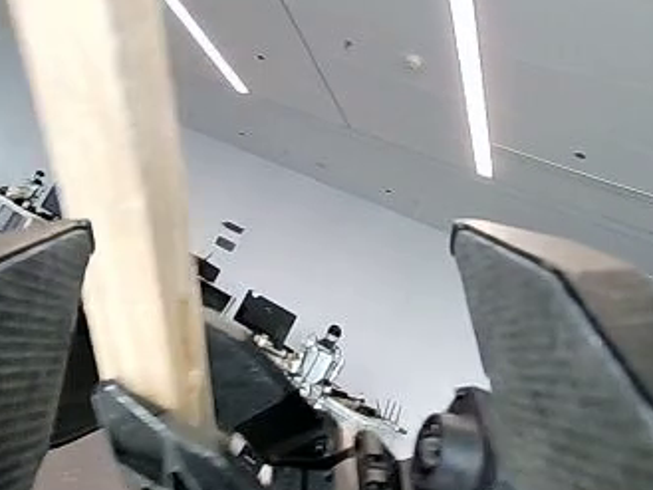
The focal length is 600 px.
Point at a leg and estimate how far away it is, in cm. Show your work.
Position in the image: (96, 173)
Edge pixels: (54, 166), (179, 134)
Size in the image = sqrt((179 - 54)^2 + (166 - 134)^2) = 129 px
True size: about 3.0 cm
Distance from the camera = focal length * true size / size in the image = 600 * 3.0 / 129 = 14.0 cm
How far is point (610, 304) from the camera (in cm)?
6.5
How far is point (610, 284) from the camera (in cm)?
6.7
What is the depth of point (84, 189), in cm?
13.8
